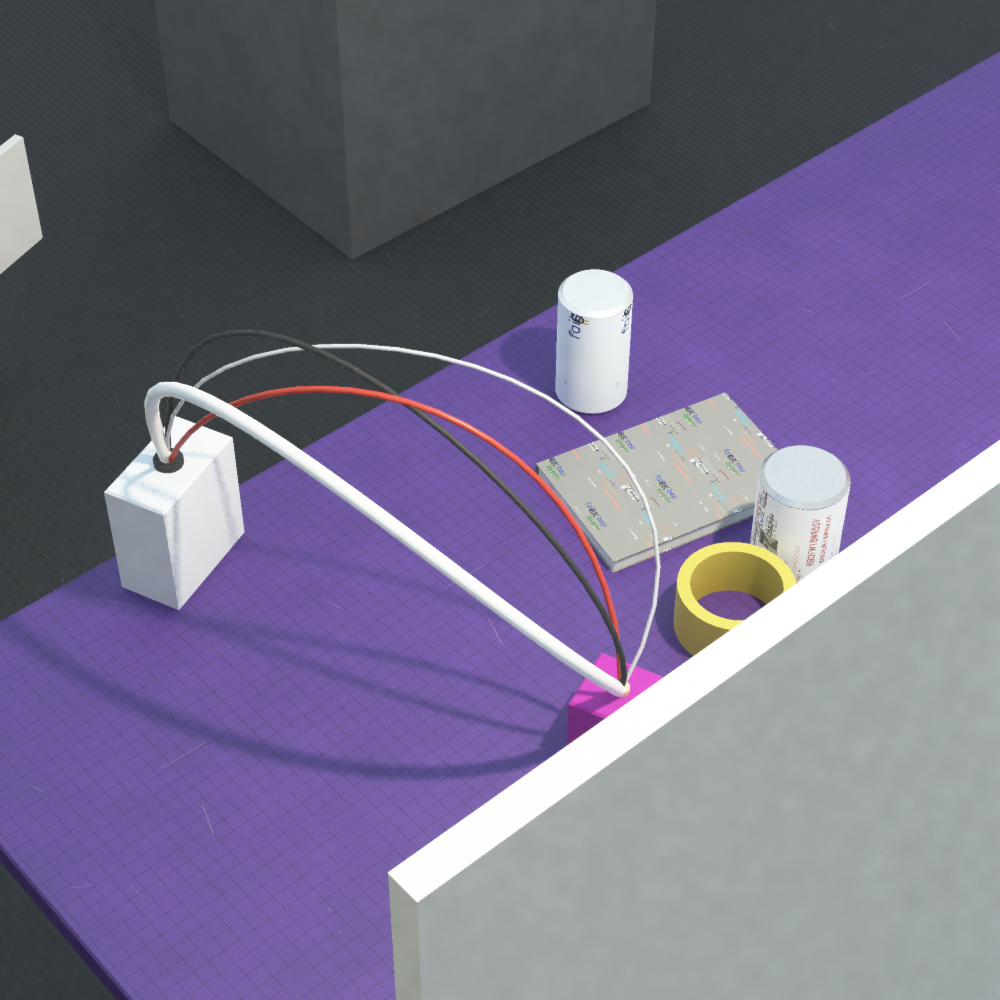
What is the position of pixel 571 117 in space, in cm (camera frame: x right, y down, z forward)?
(11.1, -59.2, 319.6)

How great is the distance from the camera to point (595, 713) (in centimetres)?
157.1

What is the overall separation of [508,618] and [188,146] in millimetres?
1949

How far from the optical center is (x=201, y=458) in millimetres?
1677

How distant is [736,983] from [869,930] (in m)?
0.15

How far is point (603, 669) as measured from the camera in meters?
1.60

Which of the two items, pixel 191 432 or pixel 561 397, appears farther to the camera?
pixel 561 397

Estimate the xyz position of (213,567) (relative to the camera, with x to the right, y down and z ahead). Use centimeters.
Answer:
(-24.2, 5.7, 174.6)

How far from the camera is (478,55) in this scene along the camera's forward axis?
297.2 centimetres

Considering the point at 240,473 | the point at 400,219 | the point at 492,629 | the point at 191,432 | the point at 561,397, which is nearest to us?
the point at 191,432

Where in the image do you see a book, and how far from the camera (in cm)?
(675,475), 181.0 cm

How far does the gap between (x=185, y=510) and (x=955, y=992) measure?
70.8 centimetres

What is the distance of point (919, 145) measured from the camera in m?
2.18

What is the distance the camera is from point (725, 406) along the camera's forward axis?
1.87 meters

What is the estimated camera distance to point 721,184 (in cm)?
316.9

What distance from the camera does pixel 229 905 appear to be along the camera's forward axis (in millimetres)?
1513

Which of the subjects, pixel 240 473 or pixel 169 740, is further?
pixel 240 473

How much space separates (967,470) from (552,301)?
75.77 inches
